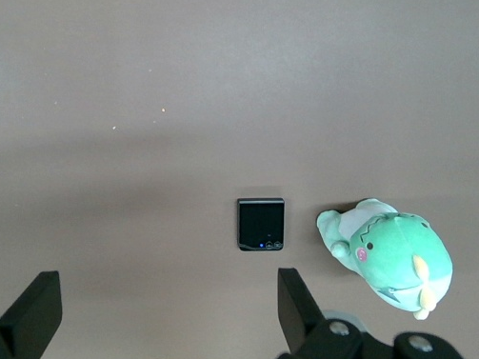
If this photo were flipped vertically, which side of the plush toy would the black phone appear on, left or right?
left
Looking from the camera, should the label 'the black phone is on the right of the plush toy' be rejected?
yes
